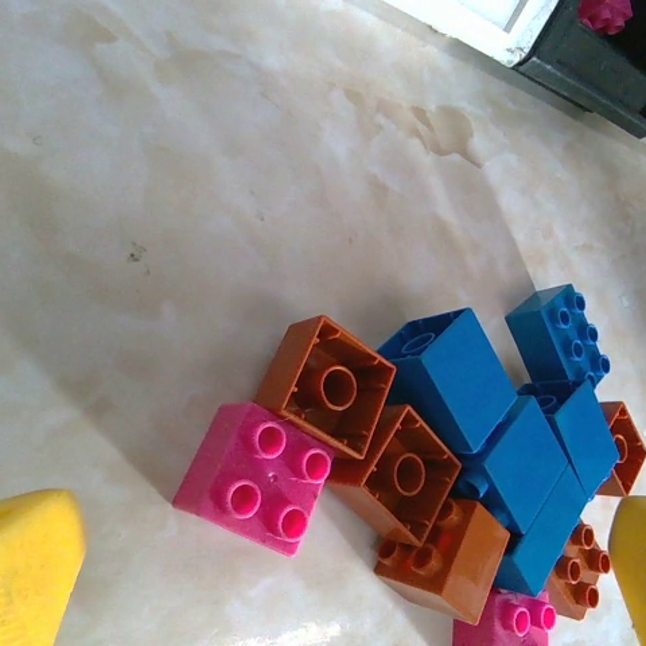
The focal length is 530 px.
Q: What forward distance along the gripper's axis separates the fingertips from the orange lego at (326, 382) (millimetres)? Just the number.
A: 69
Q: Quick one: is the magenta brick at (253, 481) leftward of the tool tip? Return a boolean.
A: True
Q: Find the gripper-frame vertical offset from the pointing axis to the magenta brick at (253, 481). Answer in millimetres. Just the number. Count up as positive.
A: -25
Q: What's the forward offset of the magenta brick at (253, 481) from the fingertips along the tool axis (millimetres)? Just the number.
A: 38
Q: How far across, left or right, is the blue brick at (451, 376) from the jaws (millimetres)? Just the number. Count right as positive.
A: +34
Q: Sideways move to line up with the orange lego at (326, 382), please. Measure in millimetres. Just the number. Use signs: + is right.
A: -6
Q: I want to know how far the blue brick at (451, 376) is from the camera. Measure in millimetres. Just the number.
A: 171
